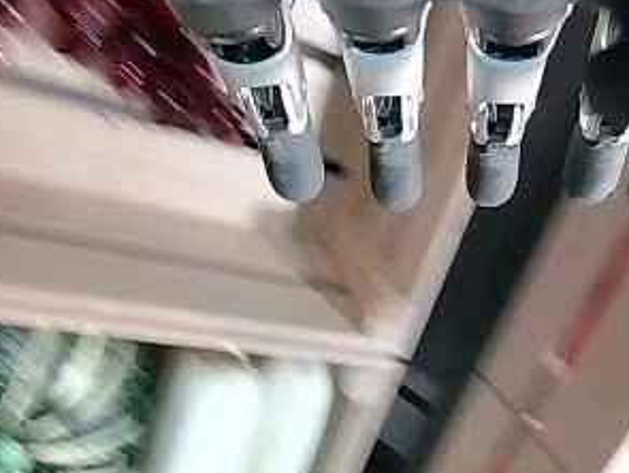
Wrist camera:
**Question:** The spot at pixel (x=305, y=192) — depth? Use cm. Return JSON.
**Answer:** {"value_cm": 18.4}

**Question:** I need the actual distance from the spot at pixel (x=416, y=79) to the spot at pixel (x=286, y=26), not the on-screen one. Use cm. Return JSON.
**Answer:** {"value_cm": 4.8}

**Question:** please estimate depth for the spot at pixel (x=604, y=469)
Use cm. Return JSON.
**Answer:** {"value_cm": 35.5}

**Question:** Where along the depth axis is the spot at pixel (x=286, y=26), counting from the camera? Use cm. Return JSON.
**Answer:** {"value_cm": 12.3}

